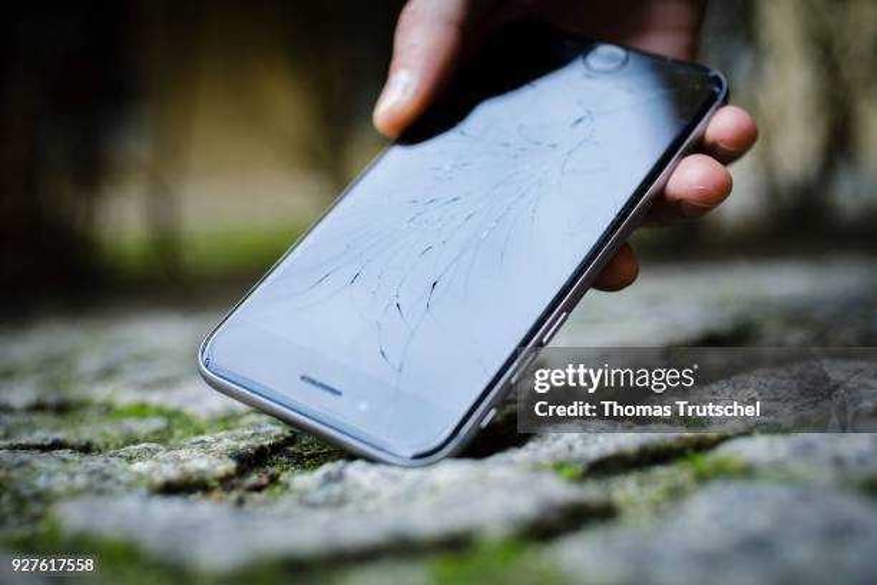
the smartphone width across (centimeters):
6.0
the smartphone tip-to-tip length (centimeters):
12.7
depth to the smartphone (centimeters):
28.2
